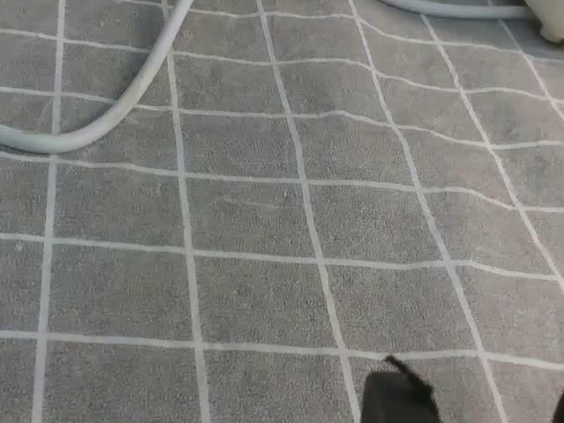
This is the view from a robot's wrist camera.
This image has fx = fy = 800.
Input: In the actual world, the surface at (76, 265) is how far from the surface at (275, 235) in cm?
Output: 7.6
Input: the depth at the surface at (275, 235) in cm?
Output: 28.7
Input: what is distance of the surface at (173, 159) to the camera
Measure in cm.
Output: 29.7
Input: Of the surface at (102, 29) and the surface at (76, 265), which has the smaller depth?
Output: surface at (76, 265)
Input: Which one is closer to the lens, the surface at (119, 41) or the surface at (11, 172), in this image?
Output: surface at (11, 172)
Input: Depth estimate for the surface at (530, 273), please. Measure in cm.
Output: 32.6
Input: How far is the surface at (530, 273) from the surface at (173, 159) in cm?
Output: 14.6
Input: Measure the surface at (102, 29) to the surface at (119, 41), straight line. Measure in cm.
Output: 0.9
